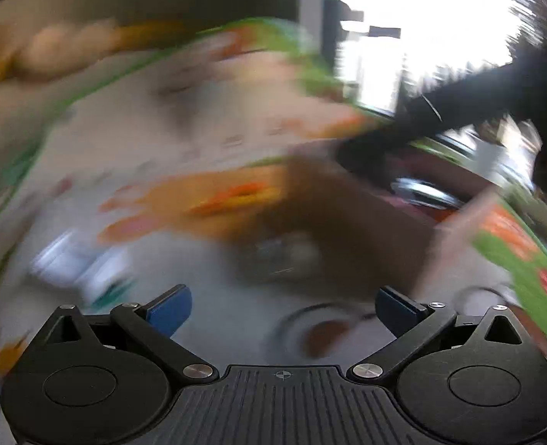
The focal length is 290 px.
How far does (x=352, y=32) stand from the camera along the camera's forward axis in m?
2.922

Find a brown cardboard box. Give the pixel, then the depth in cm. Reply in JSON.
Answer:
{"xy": [358, 225], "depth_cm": 25.1}

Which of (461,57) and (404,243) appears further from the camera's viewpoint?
(461,57)

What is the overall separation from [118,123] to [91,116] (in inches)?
3.41

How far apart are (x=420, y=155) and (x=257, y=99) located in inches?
14.65

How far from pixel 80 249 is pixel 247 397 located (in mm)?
249

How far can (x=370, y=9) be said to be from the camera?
2.512 meters

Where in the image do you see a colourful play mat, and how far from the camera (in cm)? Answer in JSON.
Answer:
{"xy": [204, 133], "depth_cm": 60.5}

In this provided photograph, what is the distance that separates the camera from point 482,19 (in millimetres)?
1435

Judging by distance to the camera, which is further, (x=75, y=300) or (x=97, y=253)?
(x=97, y=253)

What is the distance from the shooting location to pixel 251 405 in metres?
0.049

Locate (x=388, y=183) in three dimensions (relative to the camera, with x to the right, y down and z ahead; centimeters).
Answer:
(12.9, -4.4, 30.6)

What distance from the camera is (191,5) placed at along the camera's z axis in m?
1.000

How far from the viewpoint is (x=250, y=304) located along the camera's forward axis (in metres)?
0.207

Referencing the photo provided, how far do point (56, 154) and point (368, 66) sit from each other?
3.298 metres

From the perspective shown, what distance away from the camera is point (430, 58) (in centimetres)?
210.7

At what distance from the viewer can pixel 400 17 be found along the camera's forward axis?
2.201 metres

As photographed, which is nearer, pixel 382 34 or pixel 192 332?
pixel 192 332

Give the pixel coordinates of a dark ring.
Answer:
(312,333)

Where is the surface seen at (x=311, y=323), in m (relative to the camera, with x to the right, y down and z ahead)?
(0.027, 0.071, 0.194)
